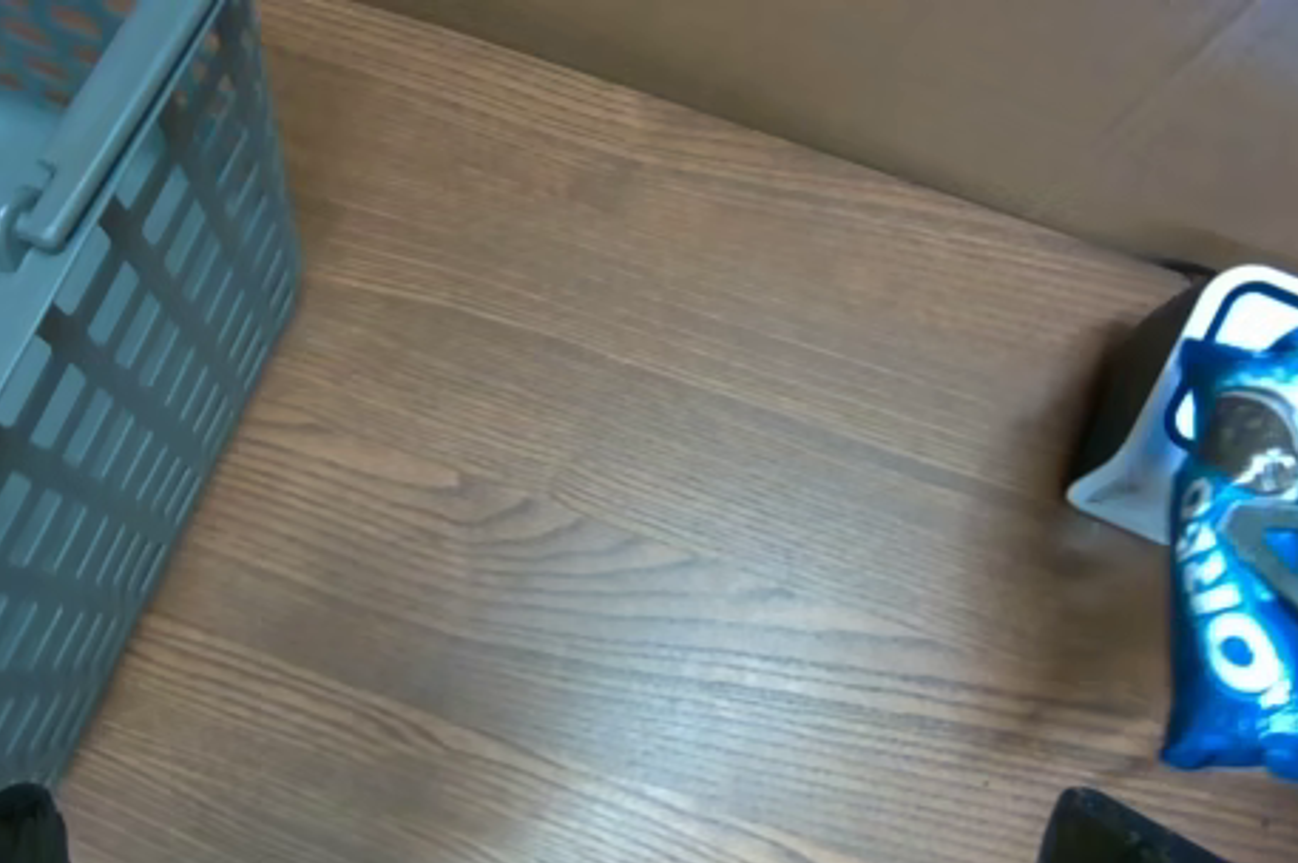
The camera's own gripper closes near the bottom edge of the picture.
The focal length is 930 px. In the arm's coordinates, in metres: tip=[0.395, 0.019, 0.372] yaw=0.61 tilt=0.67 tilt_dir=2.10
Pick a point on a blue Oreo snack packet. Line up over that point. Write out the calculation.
Blue Oreo snack packet: at (1251, 696)
Going straight down, the gripper lands at: (485, 742)
Gap right in the picture ≈ 0.282 m
Gap up in the picture ≈ 0.023 m
Picture right, in the arm's axes = (cos(yaw), sin(yaw)) = (cos(0.61), sin(0.61)) = (0.820, 0.573)
Picture up, in the arm's axes = (-sin(yaw), cos(yaw)) = (-0.573, 0.820)
Move = gap right × picture right + gap up × picture up = 0.282 × (0.820, 0.573) + 0.023 × (-0.573, 0.820) = (0.218, 0.180) m
Target = tip + move = (0.395, 0.019) + (0.218, 0.180) = (0.613, 0.199) m
Length of the move = √(0.218² + 0.180²) = 0.283 m
Already lined up (within 0.02 m)? 0.283 ≥ 0.02, so no
